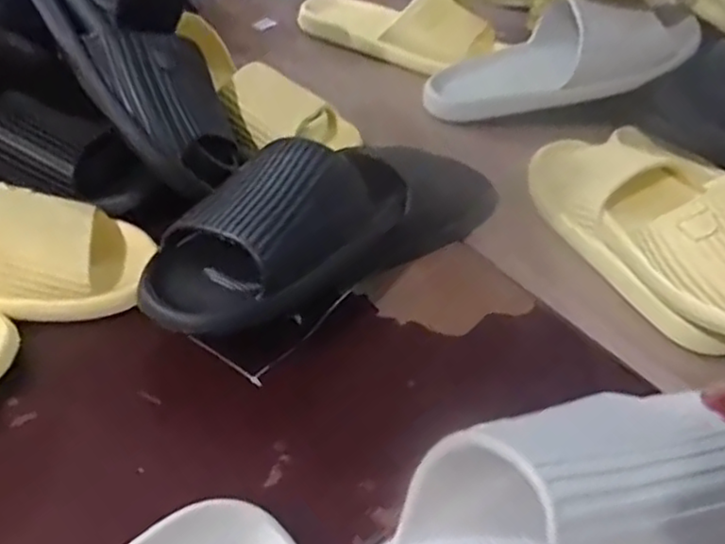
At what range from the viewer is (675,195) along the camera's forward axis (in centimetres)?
56.1

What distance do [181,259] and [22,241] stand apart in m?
0.10

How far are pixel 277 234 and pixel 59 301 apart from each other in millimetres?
155

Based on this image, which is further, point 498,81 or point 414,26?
point 414,26

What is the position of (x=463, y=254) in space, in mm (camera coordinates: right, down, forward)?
(79, -13, 565)

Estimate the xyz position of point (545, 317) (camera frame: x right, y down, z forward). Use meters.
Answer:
(0.133, 0.034, 0.519)

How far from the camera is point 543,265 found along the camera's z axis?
0.56 metres

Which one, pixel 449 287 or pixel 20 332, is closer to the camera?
pixel 20 332

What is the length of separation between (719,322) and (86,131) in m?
0.47

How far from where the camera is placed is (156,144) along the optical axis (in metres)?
0.48

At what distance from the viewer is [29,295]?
0.44 m

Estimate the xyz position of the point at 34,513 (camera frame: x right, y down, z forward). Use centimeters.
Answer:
(-17.3, 12.7, 35.6)

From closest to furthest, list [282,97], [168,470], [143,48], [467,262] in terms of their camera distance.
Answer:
[168,470] < [143,48] < [467,262] < [282,97]

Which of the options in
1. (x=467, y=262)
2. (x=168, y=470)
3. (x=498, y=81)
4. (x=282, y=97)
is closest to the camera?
(x=168, y=470)

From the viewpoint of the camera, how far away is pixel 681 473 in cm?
22.9

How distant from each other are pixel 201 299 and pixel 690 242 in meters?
0.32

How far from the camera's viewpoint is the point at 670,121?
66.2 cm

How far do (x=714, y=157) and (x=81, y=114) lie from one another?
558 millimetres

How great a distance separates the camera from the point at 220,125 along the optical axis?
0.55 metres

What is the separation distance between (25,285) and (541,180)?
1.359ft

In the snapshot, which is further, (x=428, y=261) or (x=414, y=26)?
(x=414, y=26)

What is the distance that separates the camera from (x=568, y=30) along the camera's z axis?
2.275ft

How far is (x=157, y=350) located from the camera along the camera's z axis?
0.44 m
